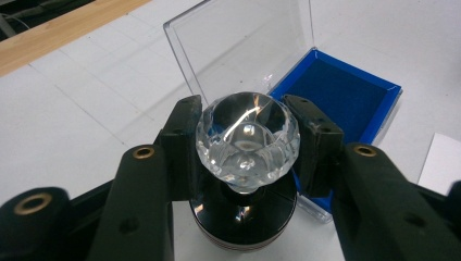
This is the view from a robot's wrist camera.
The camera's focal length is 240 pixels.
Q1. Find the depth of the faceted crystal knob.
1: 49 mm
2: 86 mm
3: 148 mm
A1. 2

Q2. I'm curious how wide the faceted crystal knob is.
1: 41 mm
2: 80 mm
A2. 1

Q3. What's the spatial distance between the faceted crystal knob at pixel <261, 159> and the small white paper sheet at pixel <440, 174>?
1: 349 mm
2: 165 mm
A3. 2

